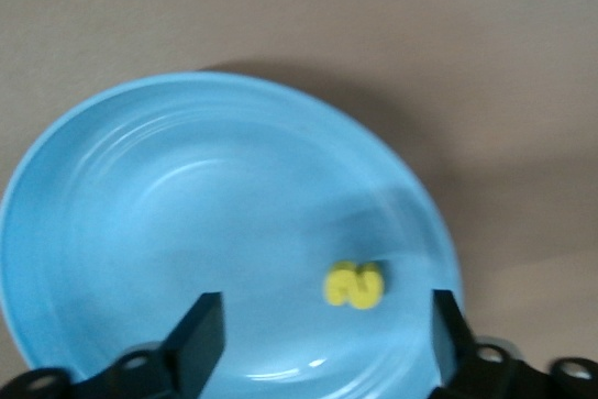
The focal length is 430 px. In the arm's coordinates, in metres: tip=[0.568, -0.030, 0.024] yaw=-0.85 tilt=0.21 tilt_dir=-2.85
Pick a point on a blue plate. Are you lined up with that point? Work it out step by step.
Blue plate: at (166, 207)
Where the gripper would land: (336, 271)
Offset right in the picture ≈ -0.076 m
Offset up in the picture ≈ 0.027 m
Picture right, in the arm's axes = (cos(yaw), sin(yaw)) = (cos(-0.85), sin(-0.85)) = (0.660, -0.751)
Picture up, in the arm's axes = (-sin(yaw), cos(yaw)) = (0.751, 0.660)
Move = offset right × picture right + offset up × picture up = -0.076 × (0.660, -0.751) + 0.027 × (0.751, 0.660) = (-0.030, 0.075) m
Target = tip + move = (0.568, -0.030) + (-0.030, 0.075) = (0.538, 0.045) m
Length of the move = √((-0.030)² + 0.075²) = 0.081 m
Lined up (within 0.02 m)? 0.081 ≥ 0.02, so no
